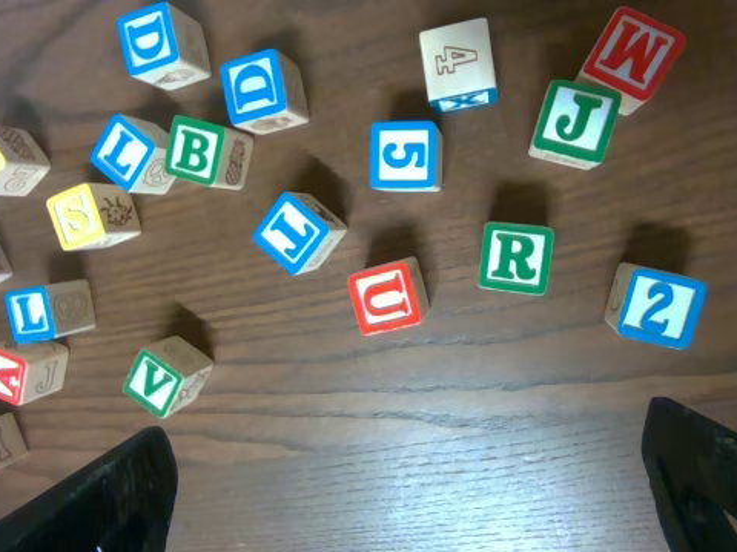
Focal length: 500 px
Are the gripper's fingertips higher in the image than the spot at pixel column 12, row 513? Yep.
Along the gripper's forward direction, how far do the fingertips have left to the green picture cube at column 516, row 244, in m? 0.133 m more.
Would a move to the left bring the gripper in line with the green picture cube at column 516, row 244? Nope.
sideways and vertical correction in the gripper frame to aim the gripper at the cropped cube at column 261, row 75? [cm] It's 6.3 cm to the left and 5.9 cm up in the gripper's frame.
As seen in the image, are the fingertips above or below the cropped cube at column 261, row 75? In the image, the fingertips are below the cropped cube at column 261, row 75.
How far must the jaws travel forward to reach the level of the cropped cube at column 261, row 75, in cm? 18.1 cm or so.
